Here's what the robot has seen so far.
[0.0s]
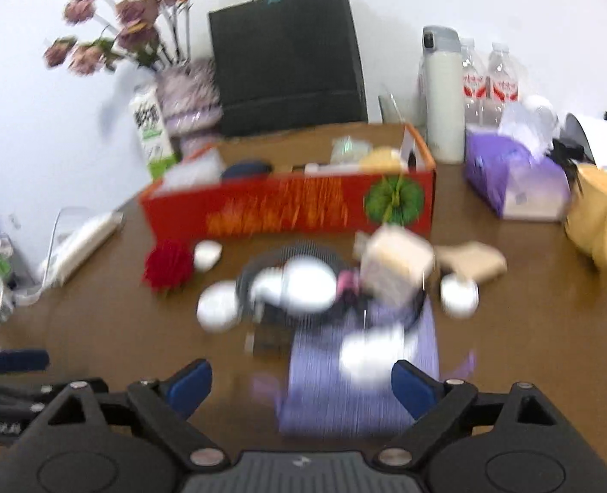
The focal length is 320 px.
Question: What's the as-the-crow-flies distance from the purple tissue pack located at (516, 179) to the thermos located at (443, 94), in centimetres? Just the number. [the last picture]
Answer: 21.4

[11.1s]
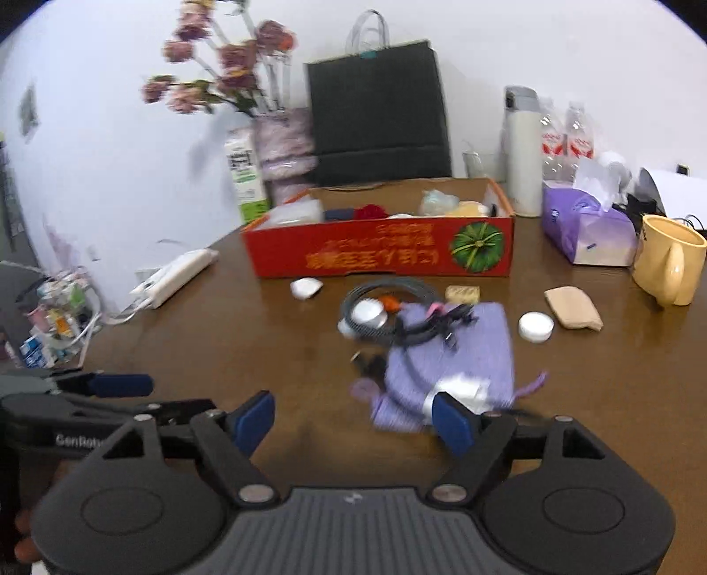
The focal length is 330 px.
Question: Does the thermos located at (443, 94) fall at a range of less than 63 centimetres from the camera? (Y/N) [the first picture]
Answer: Y

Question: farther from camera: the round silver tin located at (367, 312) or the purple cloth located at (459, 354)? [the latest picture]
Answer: round silver tin

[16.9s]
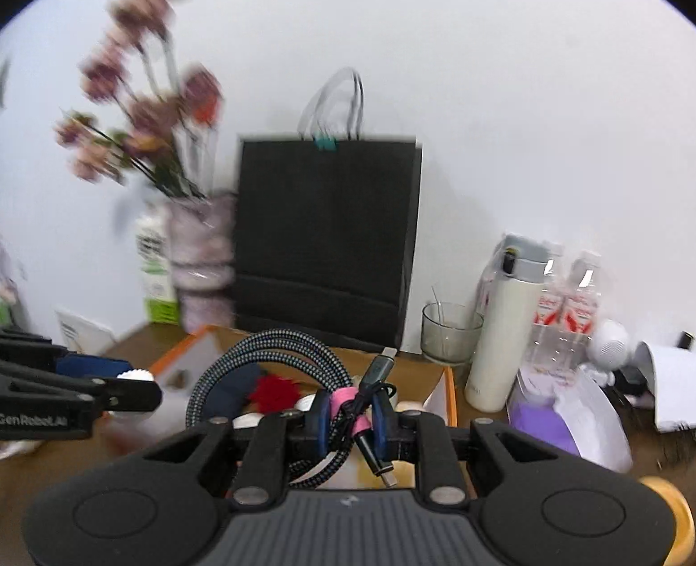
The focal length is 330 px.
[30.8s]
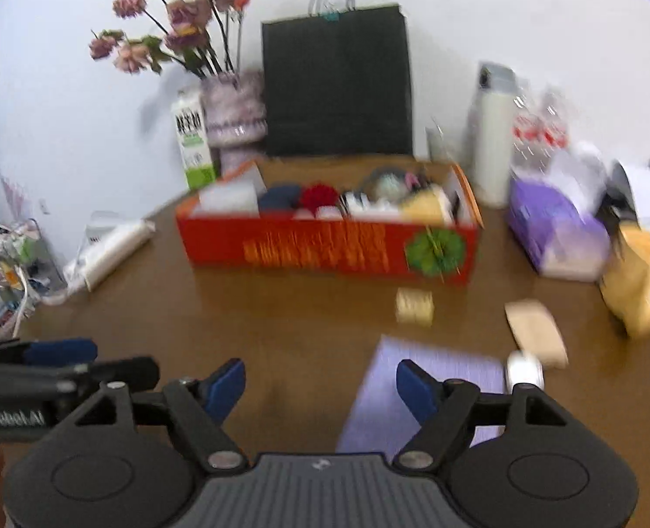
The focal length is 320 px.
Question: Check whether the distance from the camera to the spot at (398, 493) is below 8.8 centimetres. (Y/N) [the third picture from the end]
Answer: Y

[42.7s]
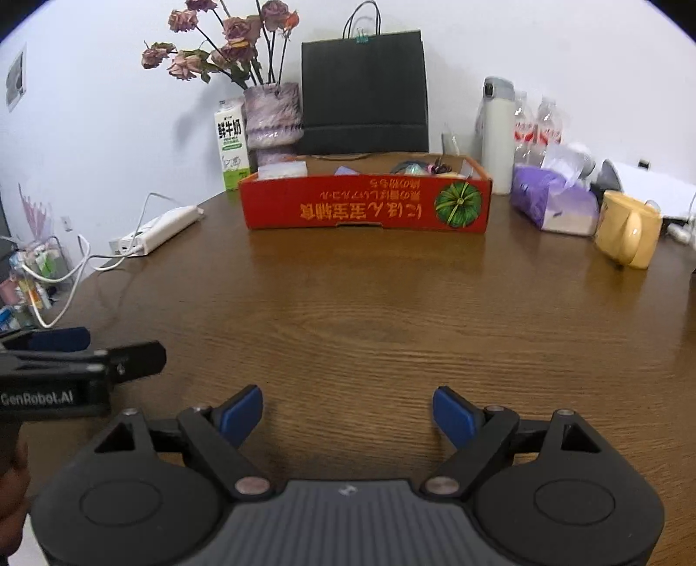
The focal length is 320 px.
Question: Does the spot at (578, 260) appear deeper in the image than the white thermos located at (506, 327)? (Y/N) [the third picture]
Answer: Y

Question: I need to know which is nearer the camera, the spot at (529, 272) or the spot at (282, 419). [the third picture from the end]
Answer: spot at (282, 419)

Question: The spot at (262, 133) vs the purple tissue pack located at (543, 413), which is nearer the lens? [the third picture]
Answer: purple tissue pack located at (543, 413)

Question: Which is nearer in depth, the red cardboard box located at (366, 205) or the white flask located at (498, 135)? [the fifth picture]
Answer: red cardboard box

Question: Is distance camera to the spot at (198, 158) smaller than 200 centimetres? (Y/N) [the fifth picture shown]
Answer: Y

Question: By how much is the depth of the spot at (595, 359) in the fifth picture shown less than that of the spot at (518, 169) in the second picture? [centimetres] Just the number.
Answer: 28.0

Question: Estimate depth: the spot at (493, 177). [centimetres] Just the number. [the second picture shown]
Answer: 56.0

